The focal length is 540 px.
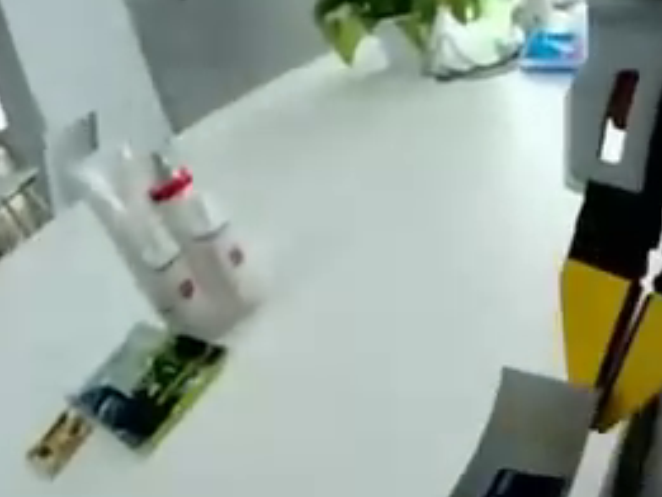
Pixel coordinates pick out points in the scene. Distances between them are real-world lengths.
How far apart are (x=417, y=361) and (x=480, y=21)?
1026 millimetres

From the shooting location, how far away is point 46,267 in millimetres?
840

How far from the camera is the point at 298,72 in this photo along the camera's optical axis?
155.6 cm

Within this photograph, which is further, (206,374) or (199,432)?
(206,374)

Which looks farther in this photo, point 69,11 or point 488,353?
point 69,11

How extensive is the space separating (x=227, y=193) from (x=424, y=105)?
0.350m

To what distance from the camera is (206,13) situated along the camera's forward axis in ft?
10.549

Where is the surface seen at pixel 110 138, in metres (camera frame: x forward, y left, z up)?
(2.832, 1.264, 0.634)

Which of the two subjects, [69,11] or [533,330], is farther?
[69,11]

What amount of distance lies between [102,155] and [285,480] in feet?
0.957

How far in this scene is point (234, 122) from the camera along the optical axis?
3.976 ft

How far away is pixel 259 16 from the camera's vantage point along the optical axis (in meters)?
3.027

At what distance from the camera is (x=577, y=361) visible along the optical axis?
13.5 centimetres

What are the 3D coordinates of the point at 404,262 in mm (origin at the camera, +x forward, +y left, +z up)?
(461, -63, -12)

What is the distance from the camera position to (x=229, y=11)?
3.117 m

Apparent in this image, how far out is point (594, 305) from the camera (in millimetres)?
131

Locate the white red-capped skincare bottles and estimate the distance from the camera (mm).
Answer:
(188,239), 443 mm

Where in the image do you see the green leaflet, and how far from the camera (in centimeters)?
(150, 384), 42.6 centimeters

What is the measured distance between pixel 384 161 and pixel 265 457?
451mm
